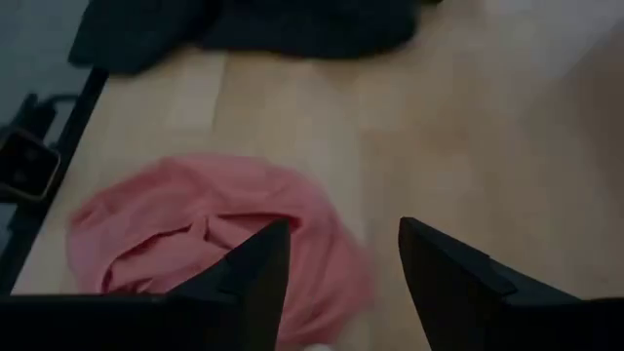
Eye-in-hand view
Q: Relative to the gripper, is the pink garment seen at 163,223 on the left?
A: yes
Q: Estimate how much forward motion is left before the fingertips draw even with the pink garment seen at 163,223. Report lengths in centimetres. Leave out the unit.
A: 6.9
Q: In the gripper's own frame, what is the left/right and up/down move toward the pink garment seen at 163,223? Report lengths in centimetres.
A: left by 10.2; down by 3.6
